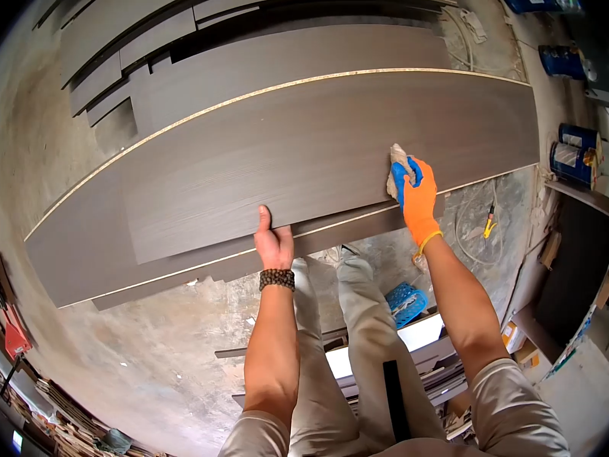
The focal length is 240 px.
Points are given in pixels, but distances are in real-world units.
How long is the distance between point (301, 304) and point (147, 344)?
1.10 m

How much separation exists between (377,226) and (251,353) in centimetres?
51.4

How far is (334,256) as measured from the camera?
90.5 cm

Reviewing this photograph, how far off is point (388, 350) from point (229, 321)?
32.78 inches

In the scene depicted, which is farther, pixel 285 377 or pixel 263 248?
pixel 263 248

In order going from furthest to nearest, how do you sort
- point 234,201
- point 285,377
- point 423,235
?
point 234,201, point 423,235, point 285,377

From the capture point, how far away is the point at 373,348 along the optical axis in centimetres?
46.7

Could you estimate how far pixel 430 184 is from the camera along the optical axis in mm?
420

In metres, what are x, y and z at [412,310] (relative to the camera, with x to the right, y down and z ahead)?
(0.580, 0.440, 1.107)

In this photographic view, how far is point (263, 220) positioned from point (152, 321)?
1004 mm

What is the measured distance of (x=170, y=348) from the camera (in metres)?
1.10

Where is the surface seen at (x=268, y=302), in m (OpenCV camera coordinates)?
(-0.066, 0.135, 0.409)

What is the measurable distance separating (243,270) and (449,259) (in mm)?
573

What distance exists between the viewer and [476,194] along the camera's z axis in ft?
3.22

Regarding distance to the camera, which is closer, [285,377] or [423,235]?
[285,377]

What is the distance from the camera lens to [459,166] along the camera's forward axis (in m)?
0.64

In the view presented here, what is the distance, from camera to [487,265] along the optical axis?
1.21 metres

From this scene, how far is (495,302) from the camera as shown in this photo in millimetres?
1360

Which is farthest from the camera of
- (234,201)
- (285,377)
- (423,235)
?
(234,201)

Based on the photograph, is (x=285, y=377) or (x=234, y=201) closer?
(x=285, y=377)

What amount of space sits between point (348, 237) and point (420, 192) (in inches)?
12.24

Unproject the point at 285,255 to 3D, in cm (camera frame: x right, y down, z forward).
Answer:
(-3.7, 5.4, 46.5)

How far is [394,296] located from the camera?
42.73 inches
